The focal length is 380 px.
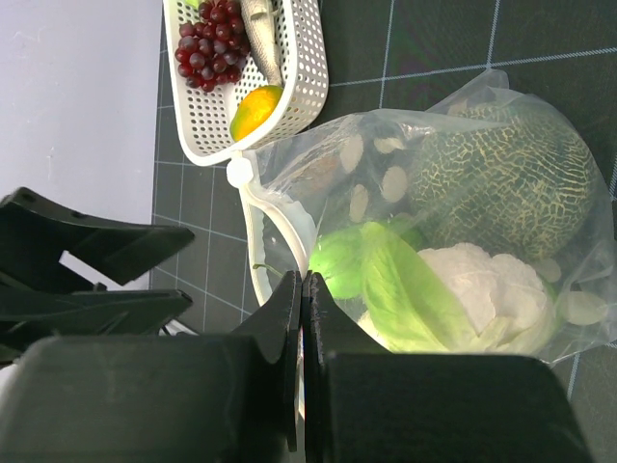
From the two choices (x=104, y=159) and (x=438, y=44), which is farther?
(x=104, y=159)

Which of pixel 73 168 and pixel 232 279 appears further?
pixel 73 168

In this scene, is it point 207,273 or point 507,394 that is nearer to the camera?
point 507,394

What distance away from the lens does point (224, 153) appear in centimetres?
46.7

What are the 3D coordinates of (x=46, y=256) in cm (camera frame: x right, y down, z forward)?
(-18.1, 1.7, 25.7)

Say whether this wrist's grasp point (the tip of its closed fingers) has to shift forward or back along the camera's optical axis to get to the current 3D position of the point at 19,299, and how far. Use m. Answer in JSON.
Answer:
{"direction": "forward", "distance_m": 0.051}

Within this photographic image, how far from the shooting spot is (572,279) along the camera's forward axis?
29.0 centimetres

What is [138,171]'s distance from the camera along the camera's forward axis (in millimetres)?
803

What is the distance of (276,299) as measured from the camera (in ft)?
0.35

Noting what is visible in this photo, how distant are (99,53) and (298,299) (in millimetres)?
809

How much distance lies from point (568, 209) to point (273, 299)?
0.27 m

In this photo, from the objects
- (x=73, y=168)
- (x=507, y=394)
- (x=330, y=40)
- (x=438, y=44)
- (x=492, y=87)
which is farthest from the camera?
(x=73, y=168)

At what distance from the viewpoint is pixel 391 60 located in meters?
0.40

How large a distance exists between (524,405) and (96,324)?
0.24 metres

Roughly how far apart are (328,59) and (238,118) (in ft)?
0.43

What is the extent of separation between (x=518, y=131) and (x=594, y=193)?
0.07 metres

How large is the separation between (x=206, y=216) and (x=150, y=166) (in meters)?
0.27

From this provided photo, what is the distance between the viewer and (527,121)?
0.30 metres

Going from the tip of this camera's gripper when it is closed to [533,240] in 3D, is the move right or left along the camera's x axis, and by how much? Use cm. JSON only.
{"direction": "right", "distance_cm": 17.4}

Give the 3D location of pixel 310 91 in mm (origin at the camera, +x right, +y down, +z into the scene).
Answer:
(1, -154, 416)

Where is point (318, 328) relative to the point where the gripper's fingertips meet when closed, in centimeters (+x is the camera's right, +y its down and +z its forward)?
(0.5, 0.4, -6.3)

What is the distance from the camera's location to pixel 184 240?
29.0cm

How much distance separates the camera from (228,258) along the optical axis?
61.2 cm

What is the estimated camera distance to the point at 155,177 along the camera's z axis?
0.78m

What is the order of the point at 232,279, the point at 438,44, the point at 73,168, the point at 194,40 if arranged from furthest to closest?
the point at 73,168 > the point at 232,279 > the point at 194,40 > the point at 438,44

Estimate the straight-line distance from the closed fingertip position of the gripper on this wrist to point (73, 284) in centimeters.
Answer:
20.9

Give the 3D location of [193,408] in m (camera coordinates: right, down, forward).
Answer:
(-0.009, 0.014, 0.030)
